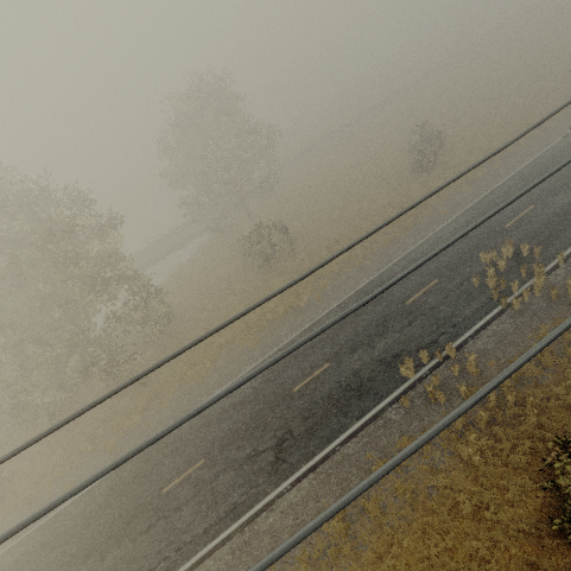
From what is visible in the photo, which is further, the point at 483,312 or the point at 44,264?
the point at 44,264

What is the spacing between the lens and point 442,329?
1771cm

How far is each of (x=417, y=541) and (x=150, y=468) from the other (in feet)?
40.8

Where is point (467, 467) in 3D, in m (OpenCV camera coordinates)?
(6.08, 6.11, 12.88)

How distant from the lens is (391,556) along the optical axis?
11498 millimetres

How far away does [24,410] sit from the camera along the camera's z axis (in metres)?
21.9

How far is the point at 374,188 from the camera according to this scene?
108 ft

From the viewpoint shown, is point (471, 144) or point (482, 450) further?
point (471, 144)

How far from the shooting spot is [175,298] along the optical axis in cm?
3256

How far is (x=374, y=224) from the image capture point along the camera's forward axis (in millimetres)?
27626

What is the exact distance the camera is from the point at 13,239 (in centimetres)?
2018

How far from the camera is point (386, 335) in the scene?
18728mm

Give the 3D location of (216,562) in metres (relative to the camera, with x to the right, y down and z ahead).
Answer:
(-2.52, 10.07, 13.40)

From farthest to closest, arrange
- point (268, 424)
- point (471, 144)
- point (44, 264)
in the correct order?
point (471, 144) > point (44, 264) > point (268, 424)

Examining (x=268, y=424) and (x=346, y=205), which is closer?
(x=268, y=424)

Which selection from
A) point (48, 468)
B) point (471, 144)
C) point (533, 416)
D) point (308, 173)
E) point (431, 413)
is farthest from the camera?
point (308, 173)

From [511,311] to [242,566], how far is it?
1498 cm

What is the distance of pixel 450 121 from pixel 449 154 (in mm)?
7379
